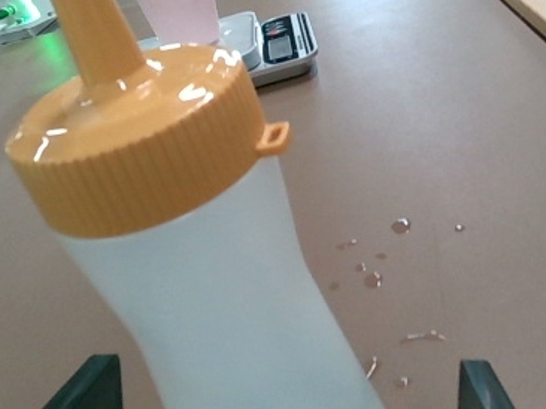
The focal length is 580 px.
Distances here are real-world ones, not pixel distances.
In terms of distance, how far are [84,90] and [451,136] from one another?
0.965 ft

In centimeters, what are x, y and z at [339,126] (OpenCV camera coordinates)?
(5.0, -5.9, 42.6)

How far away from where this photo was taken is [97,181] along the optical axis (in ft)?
0.35

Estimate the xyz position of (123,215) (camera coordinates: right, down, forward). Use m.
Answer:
(-0.028, 0.002, 0.112)

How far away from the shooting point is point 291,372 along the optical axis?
0.477ft

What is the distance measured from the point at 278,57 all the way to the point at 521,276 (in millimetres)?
330

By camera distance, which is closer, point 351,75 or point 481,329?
point 481,329

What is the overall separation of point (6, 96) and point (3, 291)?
0.43 metres

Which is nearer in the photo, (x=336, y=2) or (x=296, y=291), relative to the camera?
(x=296, y=291)

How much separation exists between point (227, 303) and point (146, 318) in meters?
0.02

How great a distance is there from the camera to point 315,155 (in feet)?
1.32

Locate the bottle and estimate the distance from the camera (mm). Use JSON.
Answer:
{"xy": [211, 296], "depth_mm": 126}

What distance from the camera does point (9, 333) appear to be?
343 mm

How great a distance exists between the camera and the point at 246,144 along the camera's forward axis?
0.12 m

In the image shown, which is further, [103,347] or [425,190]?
[425,190]

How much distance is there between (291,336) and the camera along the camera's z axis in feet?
0.47

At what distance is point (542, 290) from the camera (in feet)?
0.81

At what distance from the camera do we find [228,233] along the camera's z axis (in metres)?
0.12
